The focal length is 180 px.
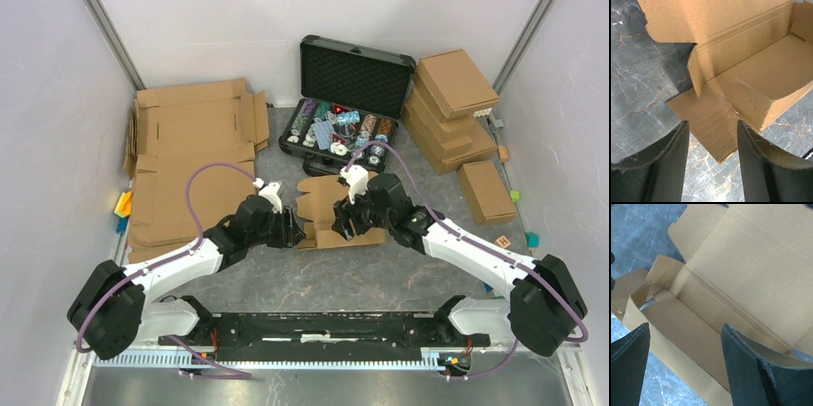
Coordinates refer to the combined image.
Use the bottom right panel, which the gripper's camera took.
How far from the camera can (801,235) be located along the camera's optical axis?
230 mm

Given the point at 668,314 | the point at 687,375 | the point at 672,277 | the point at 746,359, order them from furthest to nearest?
the point at 672,277
the point at 668,314
the point at 687,375
the point at 746,359

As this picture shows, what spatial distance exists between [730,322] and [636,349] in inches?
6.47

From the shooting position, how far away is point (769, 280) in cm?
23.7

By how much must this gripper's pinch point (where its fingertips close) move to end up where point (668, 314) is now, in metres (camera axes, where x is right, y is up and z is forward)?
(-0.034, 0.005, 0.083)

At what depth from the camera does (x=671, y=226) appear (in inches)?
9.34

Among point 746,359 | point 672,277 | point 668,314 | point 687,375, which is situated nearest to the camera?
point 746,359

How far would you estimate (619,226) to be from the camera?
0.893 feet

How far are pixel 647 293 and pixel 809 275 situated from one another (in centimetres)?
19.7

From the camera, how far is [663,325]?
0.21m

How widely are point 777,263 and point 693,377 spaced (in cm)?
16.7

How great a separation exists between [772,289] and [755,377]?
0.579 ft

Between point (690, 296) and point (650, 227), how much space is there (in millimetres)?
126

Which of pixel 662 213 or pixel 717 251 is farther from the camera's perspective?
pixel 662 213

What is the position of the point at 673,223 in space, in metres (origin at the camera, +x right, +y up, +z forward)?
(-0.051, 0.108, 0.237)

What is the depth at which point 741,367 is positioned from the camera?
0.10 m

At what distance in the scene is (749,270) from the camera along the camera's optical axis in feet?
0.79

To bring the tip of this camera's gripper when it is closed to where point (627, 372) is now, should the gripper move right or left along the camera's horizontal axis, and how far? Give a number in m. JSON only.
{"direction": "left", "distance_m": 0.020}

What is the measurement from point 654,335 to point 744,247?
0.516ft

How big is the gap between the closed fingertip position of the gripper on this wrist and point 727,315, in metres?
0.11

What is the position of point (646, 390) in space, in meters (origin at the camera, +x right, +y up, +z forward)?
(-0.098, -0.128, 0.258)

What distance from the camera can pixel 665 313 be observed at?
0.23 metres

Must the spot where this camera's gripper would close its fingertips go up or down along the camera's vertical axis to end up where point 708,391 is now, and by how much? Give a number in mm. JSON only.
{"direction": "down", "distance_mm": 65}

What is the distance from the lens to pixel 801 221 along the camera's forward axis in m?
0.23

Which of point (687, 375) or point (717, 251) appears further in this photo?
point (717, 251)

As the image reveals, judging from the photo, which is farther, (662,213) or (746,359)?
(662,213)

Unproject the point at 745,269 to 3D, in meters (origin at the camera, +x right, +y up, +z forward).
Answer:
(0.042, 0.046, 0.240)
